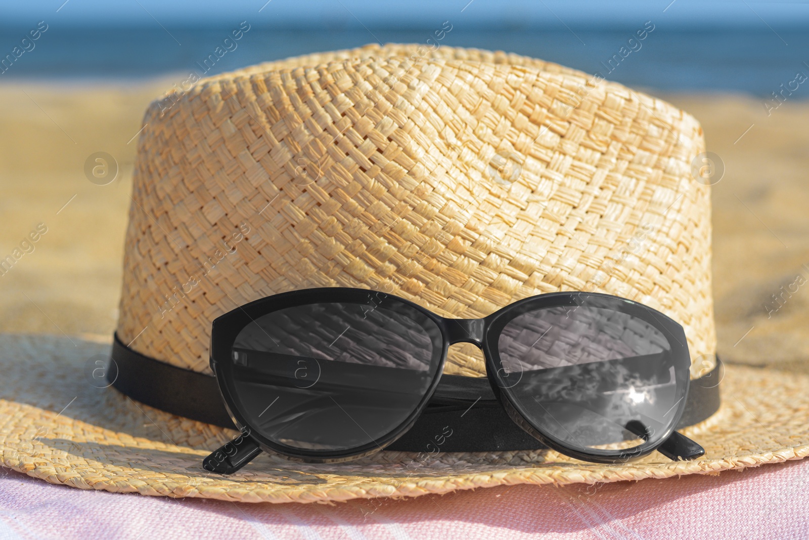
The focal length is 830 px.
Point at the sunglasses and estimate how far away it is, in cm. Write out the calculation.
Location: (401, 377)
Opposite edges: (215, 373), (688, 377)
Size in the image = √((688 - 215)² + (377 - 373)²) = 473 px
Real size ≈ 14.2 cm
Depth = focal length × real size / size in the image = 830 × 14.2 / 473 = 24.9 cm
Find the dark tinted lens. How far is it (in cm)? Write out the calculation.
Location: (333, 372)
Opposite edges: (234, 389), (440, 352)
Size in the image = √((440 - 234)² + (389 - 352)²) = 209 px
Real size ≈ 6.2 cm
Depth = focal length × real size / size in the image = 830 × 6.2 / 209 = 24.6 cm
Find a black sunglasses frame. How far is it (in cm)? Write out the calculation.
Location: (448, 336)
Opposite edges: (214, 368), (687, 376)
Size in the image = √((687 - 214)² + (376 - 368)²) = 473 px
Real size ≈ 13.9 cm
Depth = focal length × real size / size in the image = 830 × 13.9 / 473 = 24.4 cm
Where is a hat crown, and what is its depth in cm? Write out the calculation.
Location: (412, 195)
Opposite edges: (133, 199), (708, 187)
Size in the image = √((708 - 133)² + (199 - 187)²) = 575 px
Real size ≈ 18.3 cm
Depth = focal length × real size / size in the image = 830 × 18.3 / 575 = 26.4 cm
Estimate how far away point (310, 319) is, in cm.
24.7
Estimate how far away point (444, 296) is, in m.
0.25
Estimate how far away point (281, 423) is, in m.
0.25
